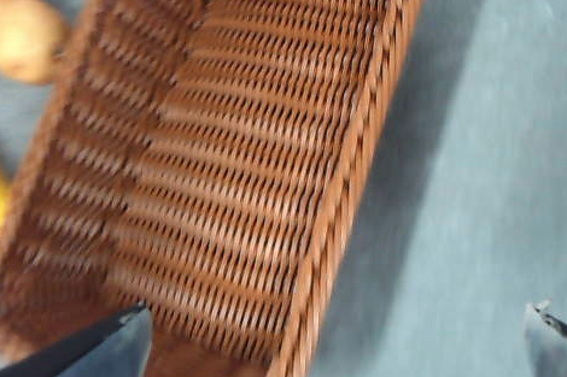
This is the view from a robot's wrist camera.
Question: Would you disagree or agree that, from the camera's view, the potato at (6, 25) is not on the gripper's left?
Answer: disagree

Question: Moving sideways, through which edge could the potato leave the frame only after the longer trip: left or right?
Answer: right

